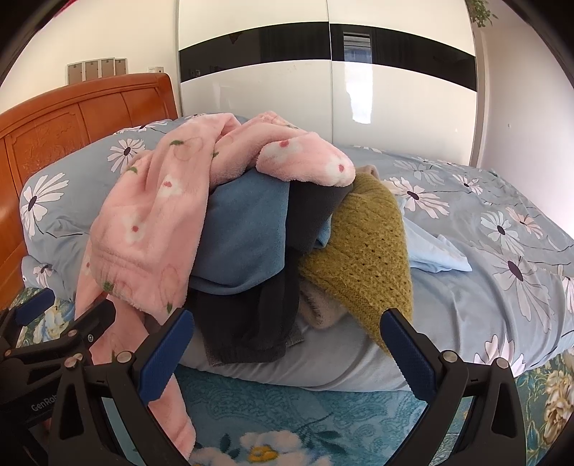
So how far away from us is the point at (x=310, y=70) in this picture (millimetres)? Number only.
967
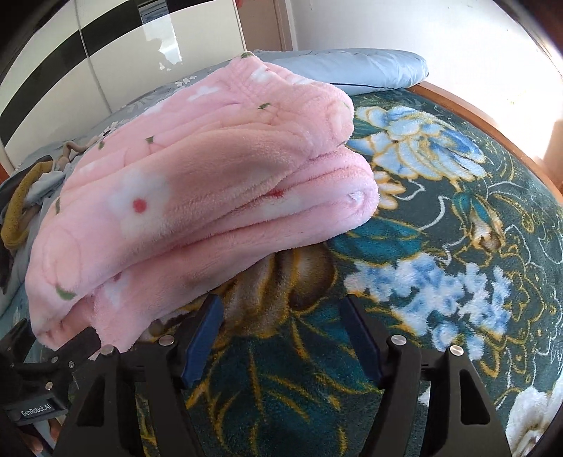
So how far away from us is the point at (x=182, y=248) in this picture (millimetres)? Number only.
109
